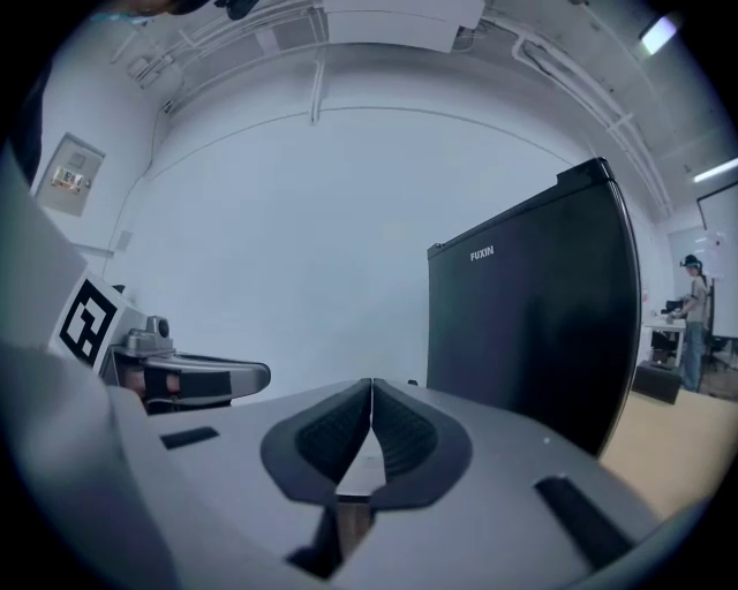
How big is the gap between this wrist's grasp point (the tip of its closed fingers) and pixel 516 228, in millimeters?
264

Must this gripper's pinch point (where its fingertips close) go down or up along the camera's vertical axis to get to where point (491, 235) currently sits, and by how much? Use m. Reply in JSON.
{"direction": "up", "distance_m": 0.146}

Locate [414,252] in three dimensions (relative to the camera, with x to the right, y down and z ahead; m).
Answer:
(0.161, -0.160, 0.649)

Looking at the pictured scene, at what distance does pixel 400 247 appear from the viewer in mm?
649

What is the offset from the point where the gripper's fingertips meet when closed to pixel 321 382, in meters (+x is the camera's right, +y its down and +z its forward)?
(-0.193, 0.288, 0.515)

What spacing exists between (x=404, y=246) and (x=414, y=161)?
42.8cm

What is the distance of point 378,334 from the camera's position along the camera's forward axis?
2.069 ft

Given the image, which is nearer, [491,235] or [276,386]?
[491,235]

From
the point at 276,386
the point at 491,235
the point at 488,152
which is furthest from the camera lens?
the point at 488,152

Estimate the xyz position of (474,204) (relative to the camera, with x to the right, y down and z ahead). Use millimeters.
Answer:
(455, -403, 664)

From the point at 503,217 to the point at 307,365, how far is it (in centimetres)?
72.5

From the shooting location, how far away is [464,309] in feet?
1.02

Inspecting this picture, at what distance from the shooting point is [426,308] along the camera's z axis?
2.087ft

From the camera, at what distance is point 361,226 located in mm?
653

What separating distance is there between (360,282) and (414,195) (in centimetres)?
43.5

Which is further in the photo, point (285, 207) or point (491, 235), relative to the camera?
point (285, 207)

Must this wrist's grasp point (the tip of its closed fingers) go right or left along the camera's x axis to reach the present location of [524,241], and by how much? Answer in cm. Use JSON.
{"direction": "right", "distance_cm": 20.7}

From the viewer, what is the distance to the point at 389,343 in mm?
629

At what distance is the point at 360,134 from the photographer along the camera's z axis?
68.0 centimetres

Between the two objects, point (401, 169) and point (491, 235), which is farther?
point (401, 169)

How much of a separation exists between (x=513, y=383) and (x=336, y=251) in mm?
637

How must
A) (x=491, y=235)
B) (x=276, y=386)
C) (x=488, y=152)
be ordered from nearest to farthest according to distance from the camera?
1. (x=491, y=235)
2. (x=276, y=386)
3. (x=488, y=152)

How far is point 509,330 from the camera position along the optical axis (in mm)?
209

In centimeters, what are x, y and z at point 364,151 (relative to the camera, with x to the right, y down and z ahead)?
(-3.6, -66.3, 67.4)

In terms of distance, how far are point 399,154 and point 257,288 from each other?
86.1 centimetres

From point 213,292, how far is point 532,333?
1.04 meters

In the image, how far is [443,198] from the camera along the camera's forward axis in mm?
664
